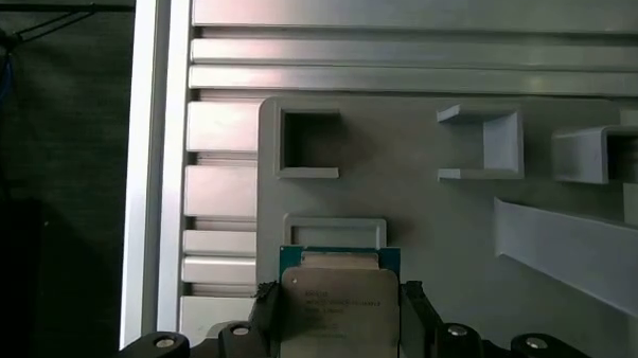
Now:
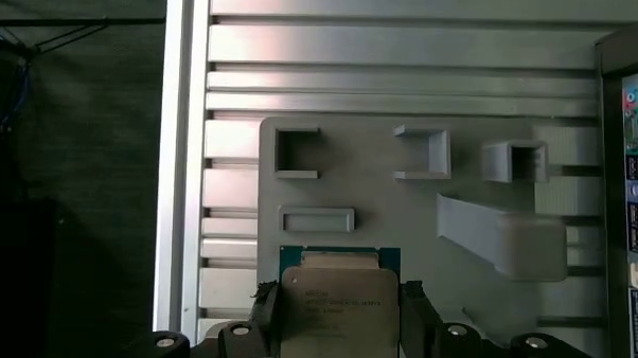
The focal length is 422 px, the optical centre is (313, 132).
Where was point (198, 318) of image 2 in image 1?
out of view
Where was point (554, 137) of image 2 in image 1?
out of view
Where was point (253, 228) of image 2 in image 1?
[251, 243]
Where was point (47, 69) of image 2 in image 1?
[31, 60]
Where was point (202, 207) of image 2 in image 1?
[184, 215]
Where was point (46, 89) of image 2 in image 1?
[30, 82]
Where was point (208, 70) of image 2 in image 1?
[192, 38]
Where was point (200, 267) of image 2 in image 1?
[181, 293]
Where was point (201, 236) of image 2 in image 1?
[183, 254]
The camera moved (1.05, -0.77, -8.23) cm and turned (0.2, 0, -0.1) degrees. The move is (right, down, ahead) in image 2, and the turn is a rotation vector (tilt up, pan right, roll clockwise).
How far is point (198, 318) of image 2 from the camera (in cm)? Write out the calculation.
In image 1: out of view, so can't triangulate
Depth ≈ 33.6 cm
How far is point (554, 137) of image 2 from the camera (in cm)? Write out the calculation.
In image 1: out of view, so can't triangulate
Depth ≈ 33.8 cm
